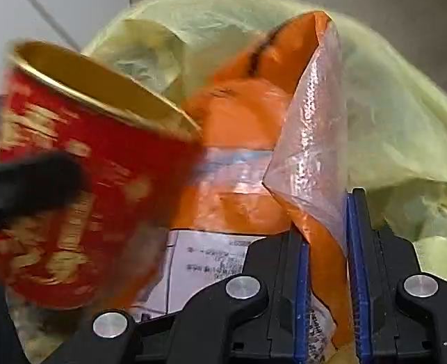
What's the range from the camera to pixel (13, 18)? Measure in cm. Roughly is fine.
53 centimeters, roughly.
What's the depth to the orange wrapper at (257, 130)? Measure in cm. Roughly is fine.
Roughly 15 centimeters.
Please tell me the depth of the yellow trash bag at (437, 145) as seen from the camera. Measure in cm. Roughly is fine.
13 centimeters.
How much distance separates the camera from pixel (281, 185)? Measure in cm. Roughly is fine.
Depth: 12 centimeters.
